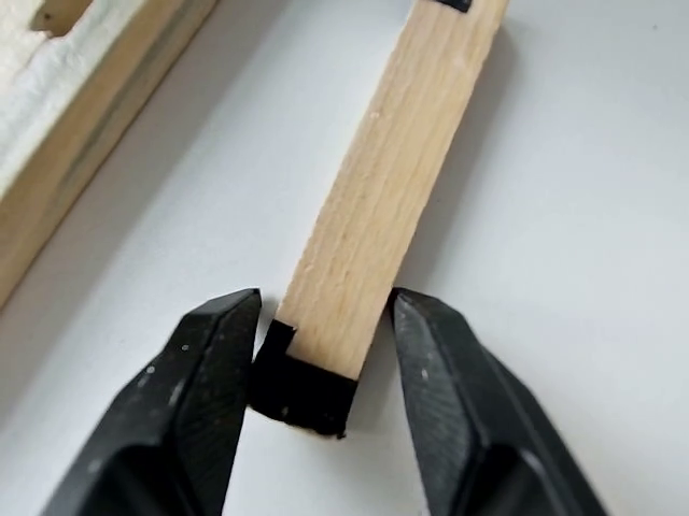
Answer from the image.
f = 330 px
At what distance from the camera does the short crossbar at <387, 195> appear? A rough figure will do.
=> 10cm
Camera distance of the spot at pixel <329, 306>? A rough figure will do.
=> 9cm
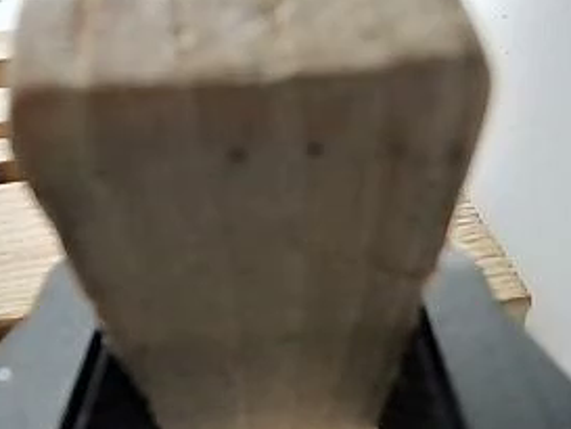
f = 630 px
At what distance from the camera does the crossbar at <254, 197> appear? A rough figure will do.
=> 5cm
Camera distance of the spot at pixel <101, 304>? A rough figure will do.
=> 6cm
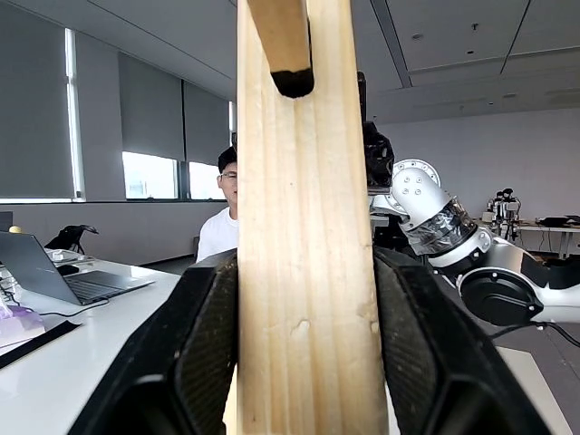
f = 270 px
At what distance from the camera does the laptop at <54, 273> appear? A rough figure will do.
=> 75cm
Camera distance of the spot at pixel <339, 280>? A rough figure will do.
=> 8cm
